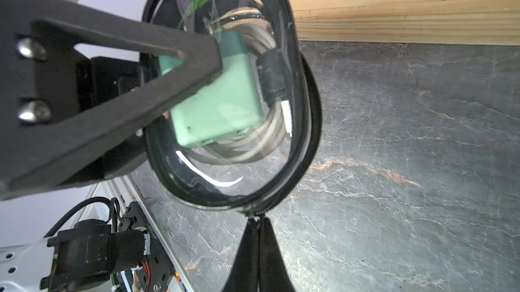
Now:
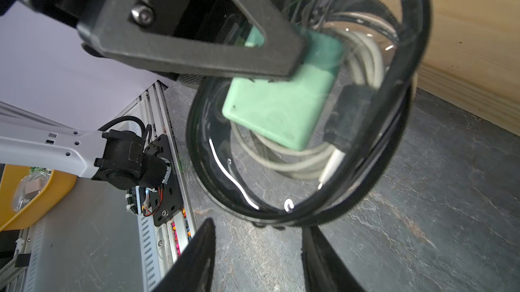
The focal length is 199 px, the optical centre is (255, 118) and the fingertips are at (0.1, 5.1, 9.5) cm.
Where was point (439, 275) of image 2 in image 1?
[433, 211]
